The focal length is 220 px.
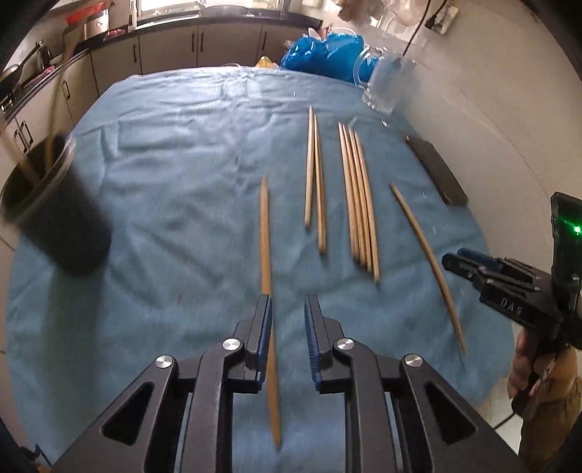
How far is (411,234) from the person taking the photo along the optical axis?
0.243m

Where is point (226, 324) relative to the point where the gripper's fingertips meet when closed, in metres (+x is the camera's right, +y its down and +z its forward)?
(-0.046, 0.026, 0.024)

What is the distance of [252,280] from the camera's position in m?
0.176

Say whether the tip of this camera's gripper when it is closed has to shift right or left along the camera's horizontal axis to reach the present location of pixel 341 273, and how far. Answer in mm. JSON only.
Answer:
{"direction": "right", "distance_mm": 48}

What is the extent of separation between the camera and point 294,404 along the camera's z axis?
13.4cm

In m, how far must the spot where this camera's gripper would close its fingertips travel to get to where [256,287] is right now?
0.050

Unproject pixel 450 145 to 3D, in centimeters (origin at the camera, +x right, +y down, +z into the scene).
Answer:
(41.9, -25.4, 42.4)

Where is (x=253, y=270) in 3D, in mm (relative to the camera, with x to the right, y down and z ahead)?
(-29, 22, 181)

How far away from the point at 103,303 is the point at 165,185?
0.431ft

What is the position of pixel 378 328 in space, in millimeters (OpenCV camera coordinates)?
(80, 76, 177)

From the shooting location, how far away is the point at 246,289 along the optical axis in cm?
17.2

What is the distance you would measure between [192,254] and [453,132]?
624 millimetres

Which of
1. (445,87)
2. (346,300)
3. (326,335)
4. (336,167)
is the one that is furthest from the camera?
(445,87)

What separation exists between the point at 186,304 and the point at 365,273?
0.521ft

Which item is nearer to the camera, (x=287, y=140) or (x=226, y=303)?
(x=226, y=303)

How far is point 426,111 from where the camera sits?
46.7 centimetres

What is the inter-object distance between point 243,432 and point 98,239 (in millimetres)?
190

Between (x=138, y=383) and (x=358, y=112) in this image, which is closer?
(x=138, y=383)

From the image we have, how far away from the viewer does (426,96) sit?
0.446m

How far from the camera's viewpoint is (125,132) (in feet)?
0.746

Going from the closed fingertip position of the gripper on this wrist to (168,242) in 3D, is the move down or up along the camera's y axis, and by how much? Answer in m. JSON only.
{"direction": "up", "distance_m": 0.036}

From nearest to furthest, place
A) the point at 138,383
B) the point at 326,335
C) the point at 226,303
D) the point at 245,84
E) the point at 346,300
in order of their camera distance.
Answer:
the point at 138,383
the point at 326,335
the point at 226,303
the point at 346,300
the point at 245,84

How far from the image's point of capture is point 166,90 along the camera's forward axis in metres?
0.298

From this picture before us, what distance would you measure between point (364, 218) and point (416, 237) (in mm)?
79

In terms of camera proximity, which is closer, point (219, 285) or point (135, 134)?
point (219, 285)

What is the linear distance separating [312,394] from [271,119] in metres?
0.337

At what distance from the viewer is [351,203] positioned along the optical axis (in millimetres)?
237
